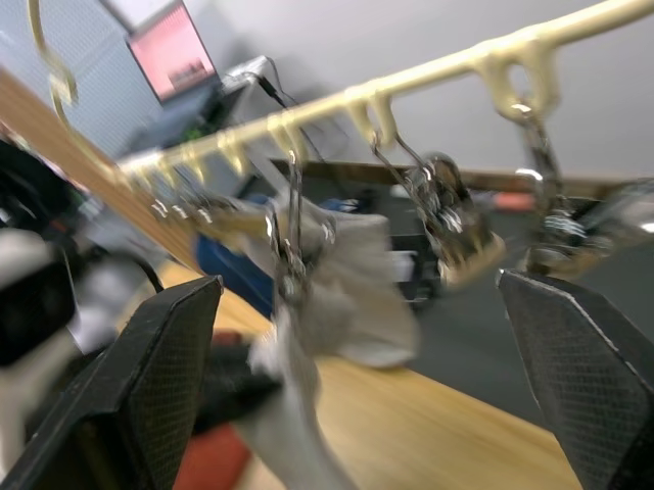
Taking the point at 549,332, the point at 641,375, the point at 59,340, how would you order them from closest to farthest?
the point at 641,375, the point at 549,332, the point at 59,340

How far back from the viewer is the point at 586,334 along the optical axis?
0.070m

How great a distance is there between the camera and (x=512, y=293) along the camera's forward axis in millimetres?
99

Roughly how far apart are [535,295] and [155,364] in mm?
77

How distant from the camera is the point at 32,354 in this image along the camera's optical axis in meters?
0.154

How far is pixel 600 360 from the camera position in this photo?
6.6 centimetres

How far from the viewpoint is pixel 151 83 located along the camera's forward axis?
4.033 feet

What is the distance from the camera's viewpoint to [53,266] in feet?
0.507

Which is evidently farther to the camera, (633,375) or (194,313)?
(194,313)

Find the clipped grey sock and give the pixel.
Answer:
(338, 296)

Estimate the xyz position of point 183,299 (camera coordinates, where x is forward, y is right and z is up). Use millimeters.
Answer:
(81, -29, -12)

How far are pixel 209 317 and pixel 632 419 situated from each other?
0.085 metres

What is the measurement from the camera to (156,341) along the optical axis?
0.068 meters

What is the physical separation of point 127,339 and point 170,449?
21mm

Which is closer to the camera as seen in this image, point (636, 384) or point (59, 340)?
point (636, 384)

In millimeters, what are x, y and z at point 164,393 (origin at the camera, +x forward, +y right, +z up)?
(69, -28, -26)

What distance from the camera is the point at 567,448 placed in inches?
2.98
